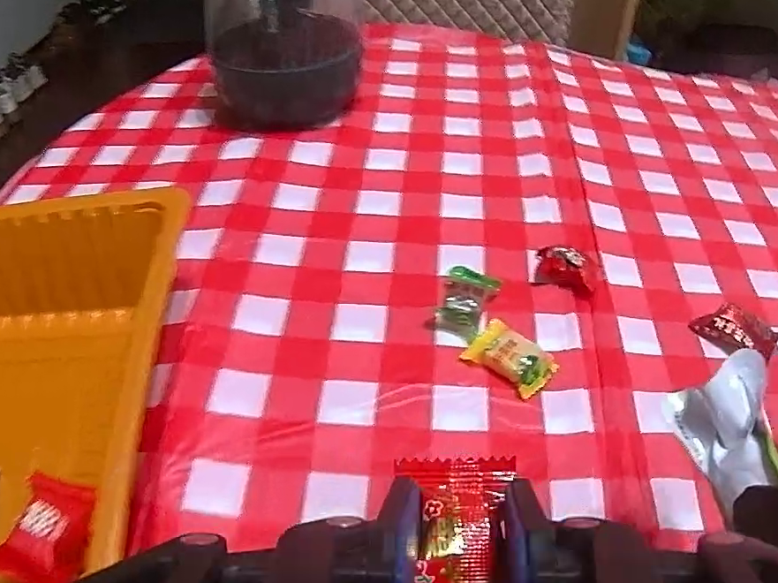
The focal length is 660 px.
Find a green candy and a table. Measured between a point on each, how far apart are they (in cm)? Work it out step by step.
Green candy: at (466, 298), depth ≈ 36.8 cm
Table: at (659, 146), depth ≈ 53.7 cm
Difference across the image ≈ 21.9 cm
Depth difference = 53.7 - 36.8 = 16.9 cm
Straight-line distance = √(difference across the image² + depth difference²) = √(21.9² + 16.9²) = 27.7 cm
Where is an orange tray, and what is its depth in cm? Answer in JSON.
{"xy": [67, 252], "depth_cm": 32.9}
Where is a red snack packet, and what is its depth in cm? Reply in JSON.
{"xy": [453, 526], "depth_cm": 14.3}
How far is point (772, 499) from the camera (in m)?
0.182
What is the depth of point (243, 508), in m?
0.282
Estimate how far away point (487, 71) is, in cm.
59.9
